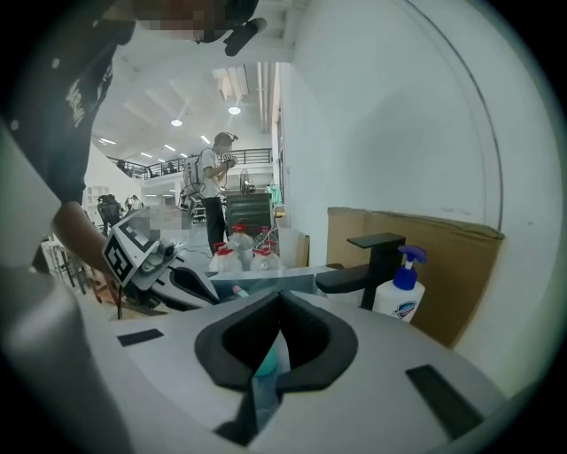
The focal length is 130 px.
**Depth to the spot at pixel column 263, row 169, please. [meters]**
5.750

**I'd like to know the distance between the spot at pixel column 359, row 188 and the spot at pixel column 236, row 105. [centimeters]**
599.8

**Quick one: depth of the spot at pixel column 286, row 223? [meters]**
2.180

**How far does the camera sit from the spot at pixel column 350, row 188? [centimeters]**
46.4

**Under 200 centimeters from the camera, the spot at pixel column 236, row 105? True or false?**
false

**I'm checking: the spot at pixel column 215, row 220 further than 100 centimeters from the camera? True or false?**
true

